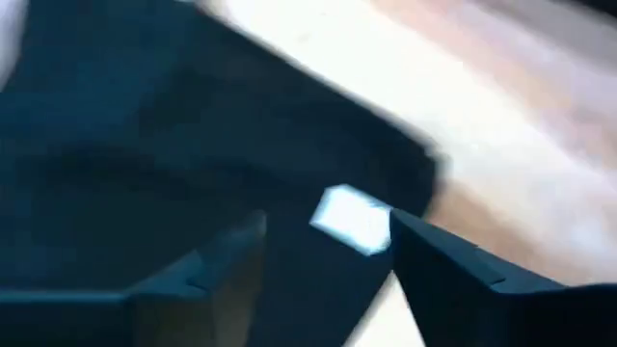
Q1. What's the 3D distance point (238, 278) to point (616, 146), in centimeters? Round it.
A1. 18 centimeters.

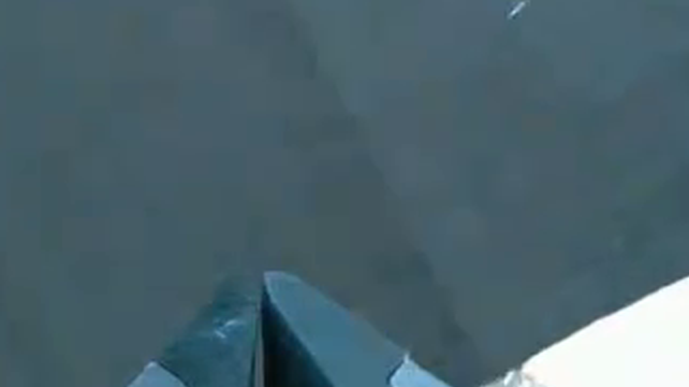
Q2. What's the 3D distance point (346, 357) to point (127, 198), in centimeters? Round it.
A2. 14 centimeters.

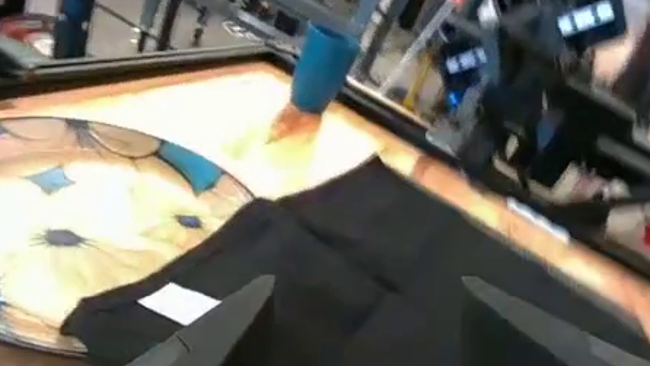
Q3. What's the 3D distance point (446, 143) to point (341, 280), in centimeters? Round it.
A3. 47 centimeters.

